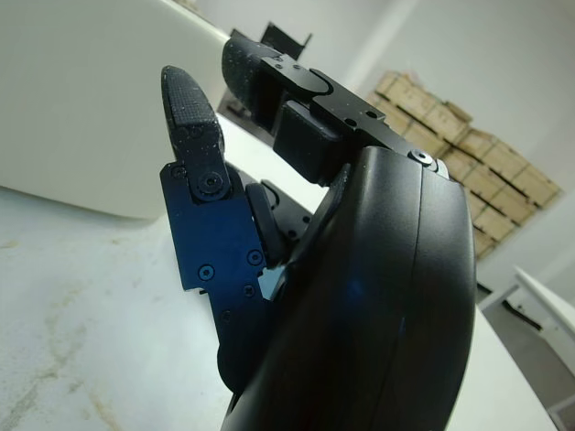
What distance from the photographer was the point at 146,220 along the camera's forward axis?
8.80 inches

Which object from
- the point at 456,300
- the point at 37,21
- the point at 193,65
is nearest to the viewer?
the point at 456,300

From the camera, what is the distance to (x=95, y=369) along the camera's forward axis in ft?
0.433

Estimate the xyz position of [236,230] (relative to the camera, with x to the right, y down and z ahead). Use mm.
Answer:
(-14, 4, 75)

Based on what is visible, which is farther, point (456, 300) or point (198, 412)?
point (198, 412)

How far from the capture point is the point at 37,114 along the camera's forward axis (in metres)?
0.148

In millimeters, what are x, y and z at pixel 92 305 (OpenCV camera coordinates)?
(-111, 51, 153)

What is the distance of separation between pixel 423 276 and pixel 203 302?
0.173m

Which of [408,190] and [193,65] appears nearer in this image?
[408,190]

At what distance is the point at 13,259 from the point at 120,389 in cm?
9.4

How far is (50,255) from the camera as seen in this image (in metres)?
0.159

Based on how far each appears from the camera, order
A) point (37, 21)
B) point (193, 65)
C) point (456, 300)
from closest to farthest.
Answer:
point (456, 300)
point (37, 21)
point (193, 65)

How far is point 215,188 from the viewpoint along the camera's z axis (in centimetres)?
7.6

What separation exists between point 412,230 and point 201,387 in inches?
6.01

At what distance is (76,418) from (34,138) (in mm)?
151

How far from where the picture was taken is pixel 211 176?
3.00 inches

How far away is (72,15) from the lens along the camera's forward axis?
128 millimetres

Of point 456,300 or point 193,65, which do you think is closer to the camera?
point 456,300

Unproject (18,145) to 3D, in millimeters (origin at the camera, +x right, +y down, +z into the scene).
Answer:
(-159, -42, 154)

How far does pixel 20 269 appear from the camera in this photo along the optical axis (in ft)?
0.472

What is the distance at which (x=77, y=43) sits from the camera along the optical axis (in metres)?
0.136

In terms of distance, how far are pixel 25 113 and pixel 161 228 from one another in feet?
0.373

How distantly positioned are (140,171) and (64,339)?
110 mm
